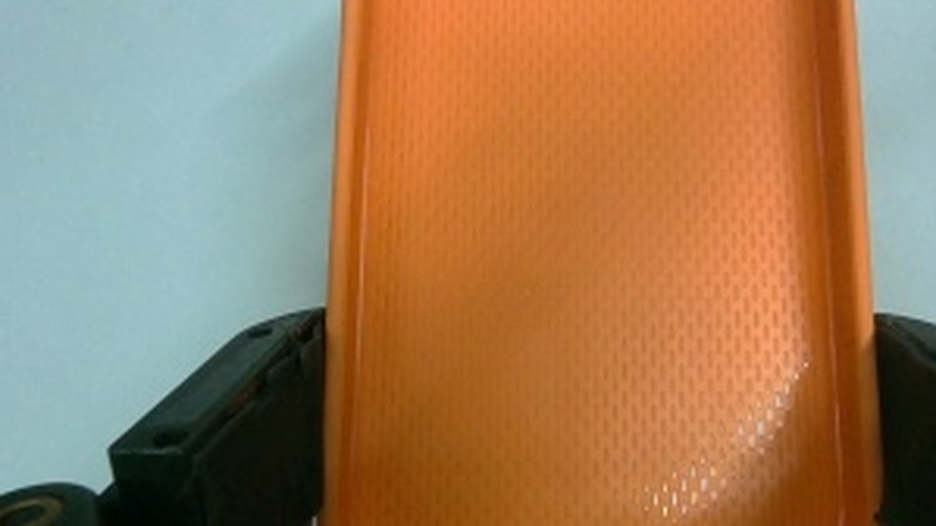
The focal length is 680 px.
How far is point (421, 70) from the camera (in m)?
0.096
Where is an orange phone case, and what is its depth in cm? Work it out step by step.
Position in the image: (602, 464)
Edge pixels: (330, 292), (868, 292)
Size in pixels = 868 - 330 = 538 px
Actual size ≈ 6.9 cm
Distance from the camera = focal length * actual size / size in pixels = 680 * 6.9 / 538 = 8.7 cm
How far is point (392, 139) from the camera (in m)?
0.094
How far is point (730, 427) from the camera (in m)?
0.089
